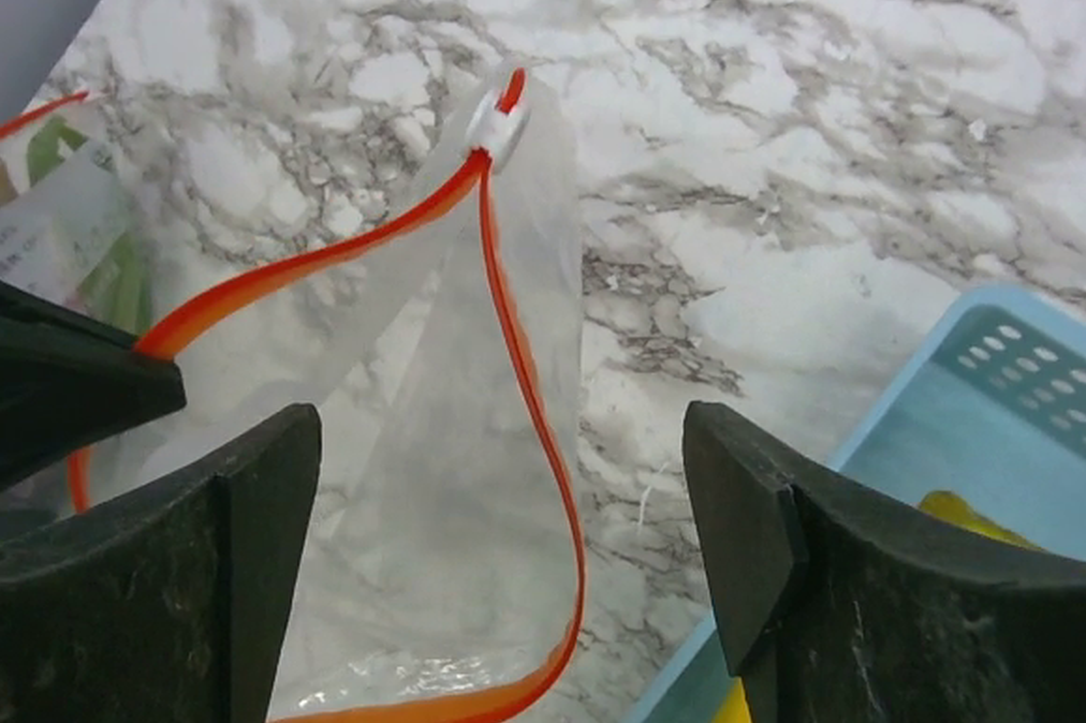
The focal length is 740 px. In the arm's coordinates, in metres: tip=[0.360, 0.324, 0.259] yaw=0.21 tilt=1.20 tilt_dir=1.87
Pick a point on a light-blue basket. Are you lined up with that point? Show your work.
Light-blue basket: pixel (1004, 414)
Where the gripper would land if lowered vertically: (629, 500)
Error right in the image ≈ 0.179 m
Error up in the image ≈ 0.033 m
Image right, in the arm's axes = (cos(yaw), sin(yaw)) = (cos(0.21), sin(0.21)) = (0.978, 0.208)
Image up, in the arm's axes = (-sin(yaw), cos(yaw)) = (-0.208, 0.978)
Move = error right × image right + error up × image up = 0.179 × (0.978, 0.208) + 0.033 × (-0.208, 0.978) = (0.168, 0.070) m
Target = tip + move = (0.360, 0.324) + (0.168, 0.070) = (0.528, 0.394) m
Distance to move = √(0.168² + 0.070²) = 0.182 m
Lined up (within 0.02 m)? 0.182 ≥ 0.02, so no
